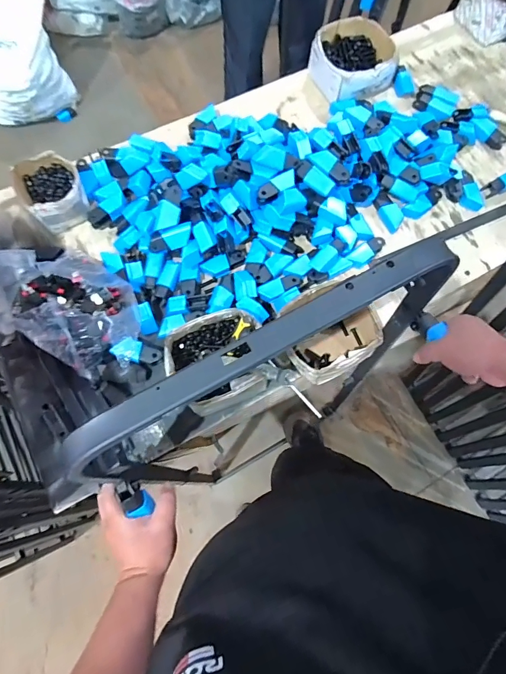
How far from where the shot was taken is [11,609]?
1337 millimetres

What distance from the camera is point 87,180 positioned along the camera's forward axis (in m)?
0.762

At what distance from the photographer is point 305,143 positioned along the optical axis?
69.9cm

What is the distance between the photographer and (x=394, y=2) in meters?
1.395

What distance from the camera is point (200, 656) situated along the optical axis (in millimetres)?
274

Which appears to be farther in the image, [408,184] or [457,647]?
[408,184]

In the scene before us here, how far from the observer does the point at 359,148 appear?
2.402 ft

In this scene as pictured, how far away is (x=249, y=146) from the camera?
2.149 ft

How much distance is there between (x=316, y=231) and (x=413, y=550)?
55.6 centimetres

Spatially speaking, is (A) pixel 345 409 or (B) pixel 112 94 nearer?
(A) pixel 345 409

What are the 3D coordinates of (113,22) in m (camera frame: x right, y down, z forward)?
(-0.738, -1.662, 1.992)

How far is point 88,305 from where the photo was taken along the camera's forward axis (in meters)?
0.686

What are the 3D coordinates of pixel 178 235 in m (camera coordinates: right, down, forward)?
(-0.133, -0.180, 0.684)

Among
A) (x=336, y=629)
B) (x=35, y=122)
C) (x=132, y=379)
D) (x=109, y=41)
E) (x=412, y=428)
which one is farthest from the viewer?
(x=109, y=41)

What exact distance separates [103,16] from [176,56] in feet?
1.448

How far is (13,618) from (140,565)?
4.060ft

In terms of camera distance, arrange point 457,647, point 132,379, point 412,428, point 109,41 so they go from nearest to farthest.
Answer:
point 457,647, point 132,379, point 412,428, point 109,41

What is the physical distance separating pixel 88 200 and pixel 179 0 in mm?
1850

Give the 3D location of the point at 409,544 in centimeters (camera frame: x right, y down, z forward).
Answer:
(11.2, 14.8, 28.2)

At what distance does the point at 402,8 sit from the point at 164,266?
1521 mm

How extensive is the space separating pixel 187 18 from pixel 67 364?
7.215 feet

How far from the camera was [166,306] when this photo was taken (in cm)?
70.0

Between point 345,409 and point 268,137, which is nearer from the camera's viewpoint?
point 268,137
